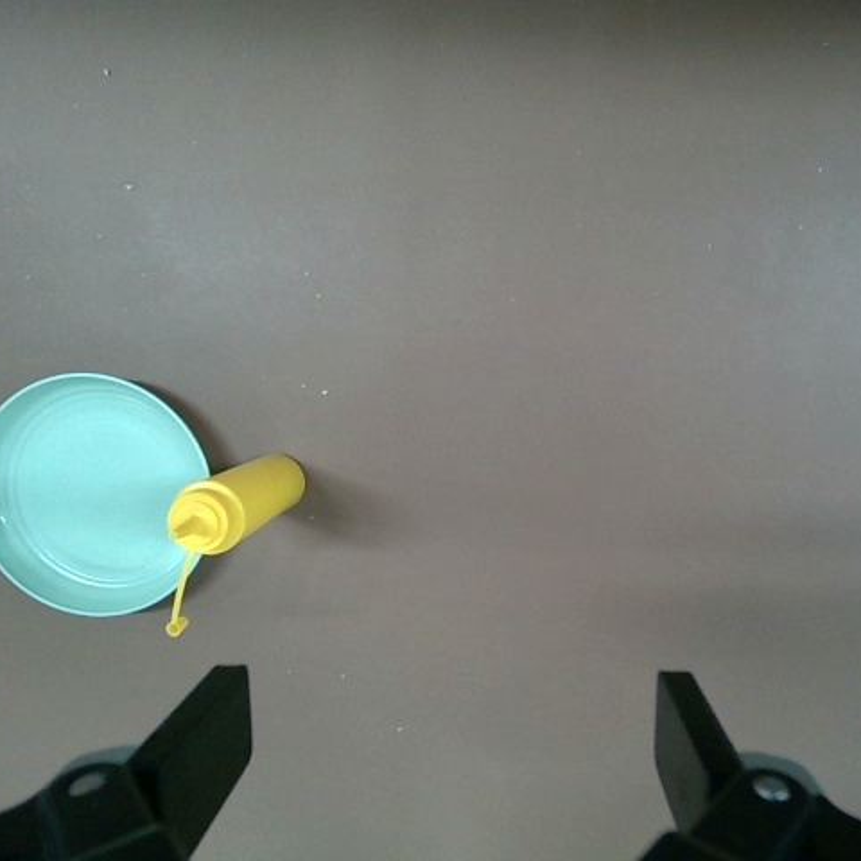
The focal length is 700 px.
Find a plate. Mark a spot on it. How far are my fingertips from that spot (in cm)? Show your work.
Where the fingertips would meet: at (459, 686), depth: about 16.4 cm
Plate: at (83, 458), depth: about 57.1 cm
Ahead = object depth - fingertip depth = 57.1 - 16.4 = 40.7 cm
Right of the fingertips: about -33.8 cm
Down from the fingertips: about -3.9 cm
Straight-line distance = sqrt(ahead^2 + right^2 + down^2) = sqrt(40.7^2 + (-33.8)^2 + (-3.9)^2) = 53.0 cm
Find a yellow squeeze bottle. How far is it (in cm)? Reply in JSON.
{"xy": [226, 506], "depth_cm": 44.0}
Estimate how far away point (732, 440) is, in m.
0.560
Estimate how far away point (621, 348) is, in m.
0.554
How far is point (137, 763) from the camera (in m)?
0.114
